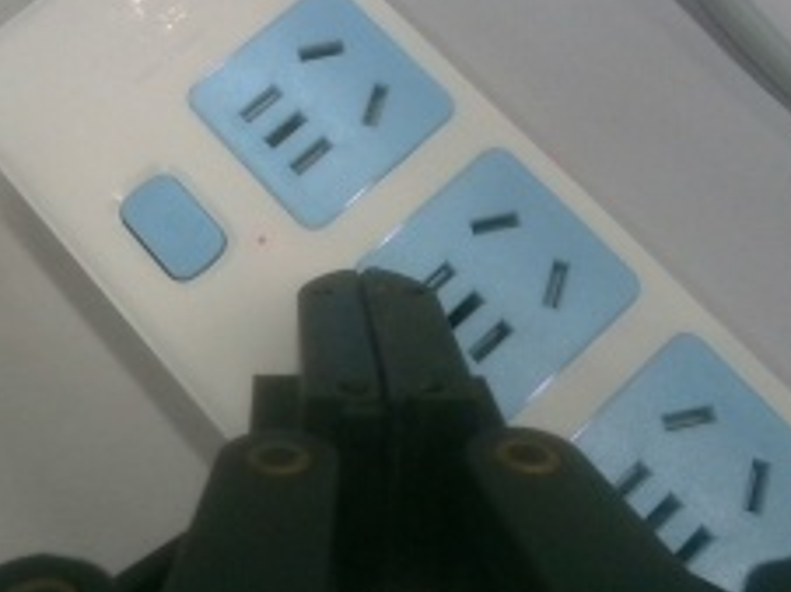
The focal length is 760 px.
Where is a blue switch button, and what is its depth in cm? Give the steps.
Location: (176, 225)
Edge pixels: (135, 190), (209, 264)
Apparent span = √((209 − 135)² + (264 − 190)²) = 105 px
Actual span ≈ 1.8 cm
Depth = focal length × actual span ÷ apparent span = 760 × 1.8 ÷ 105 = 13.0 cm
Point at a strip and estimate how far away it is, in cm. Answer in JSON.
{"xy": [78, 54], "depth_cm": 13.4}
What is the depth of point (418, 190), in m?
0.126
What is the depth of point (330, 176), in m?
0.127
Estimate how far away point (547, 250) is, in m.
0.123
